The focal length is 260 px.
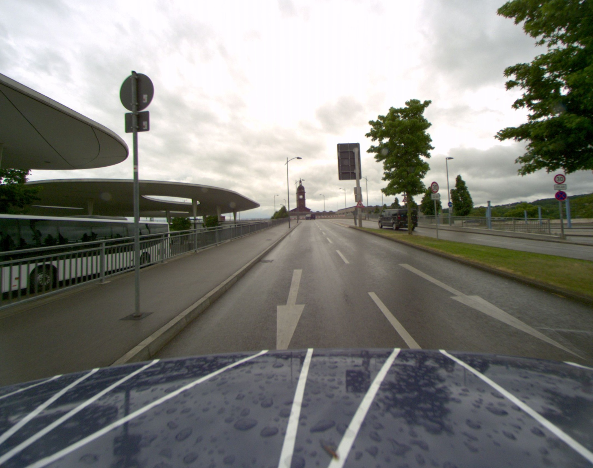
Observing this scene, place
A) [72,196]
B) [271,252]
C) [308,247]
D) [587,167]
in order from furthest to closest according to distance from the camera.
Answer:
[72,196], [308,247], [271,252], [587,167]

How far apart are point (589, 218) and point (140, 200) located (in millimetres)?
88767

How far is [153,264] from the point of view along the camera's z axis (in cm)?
832

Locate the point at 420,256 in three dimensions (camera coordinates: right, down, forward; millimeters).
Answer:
(4500, 806, 9029)

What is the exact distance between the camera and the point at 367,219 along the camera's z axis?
48525 mm

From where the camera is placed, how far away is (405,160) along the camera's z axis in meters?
13.6

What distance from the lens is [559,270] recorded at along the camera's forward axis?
588 centimetres

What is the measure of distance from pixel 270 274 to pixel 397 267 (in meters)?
3.74

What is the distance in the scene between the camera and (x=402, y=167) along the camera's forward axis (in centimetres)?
1409

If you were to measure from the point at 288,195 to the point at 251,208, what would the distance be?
86.9 feet

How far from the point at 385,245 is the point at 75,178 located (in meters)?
28.9

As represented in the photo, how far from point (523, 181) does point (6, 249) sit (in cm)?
1663

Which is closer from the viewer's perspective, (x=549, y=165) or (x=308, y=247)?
(x=549, y=165)

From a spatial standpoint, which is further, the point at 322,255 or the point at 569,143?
the point at 322,255

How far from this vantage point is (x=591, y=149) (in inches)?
194

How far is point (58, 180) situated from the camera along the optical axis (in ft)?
82.3

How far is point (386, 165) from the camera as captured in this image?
1460cm

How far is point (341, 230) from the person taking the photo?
2378 cm

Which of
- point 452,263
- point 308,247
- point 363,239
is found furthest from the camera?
point 363,239

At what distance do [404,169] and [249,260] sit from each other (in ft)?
32.3

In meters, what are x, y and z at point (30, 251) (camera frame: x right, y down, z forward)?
(-10.42, 0.67, 10.83)

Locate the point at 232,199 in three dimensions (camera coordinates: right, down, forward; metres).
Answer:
(-9.48, -5.29, 39.60)

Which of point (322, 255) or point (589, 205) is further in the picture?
point (589, 205)
